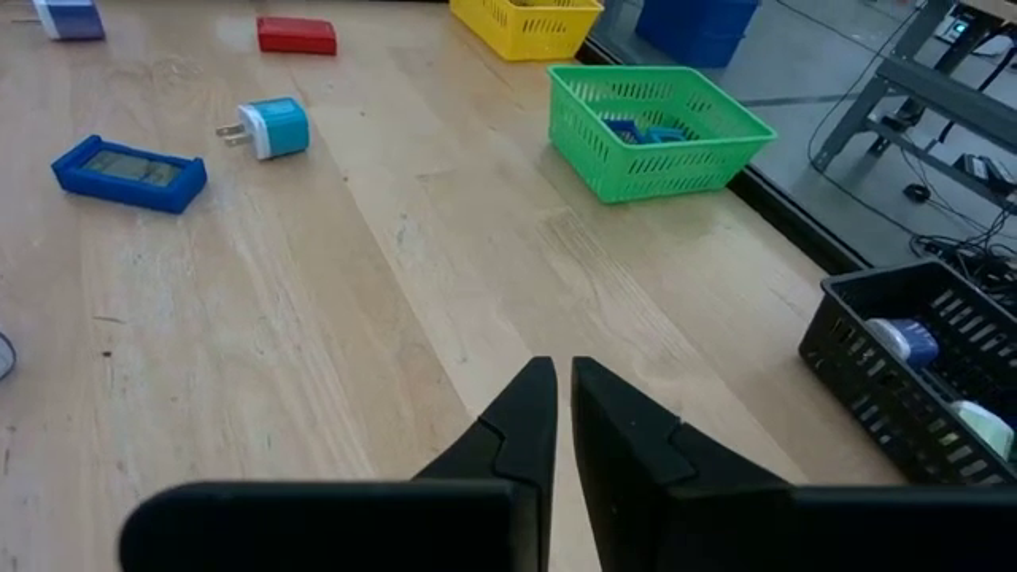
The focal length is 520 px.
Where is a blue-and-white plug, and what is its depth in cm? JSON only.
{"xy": [274, 129], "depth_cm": 31.9}
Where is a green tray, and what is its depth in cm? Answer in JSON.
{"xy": [655, 96], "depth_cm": 44.8}
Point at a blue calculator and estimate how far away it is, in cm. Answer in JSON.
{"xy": [107, 172], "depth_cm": 27.7}
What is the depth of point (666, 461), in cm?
6.3
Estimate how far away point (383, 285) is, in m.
0.28
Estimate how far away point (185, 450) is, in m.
0.20
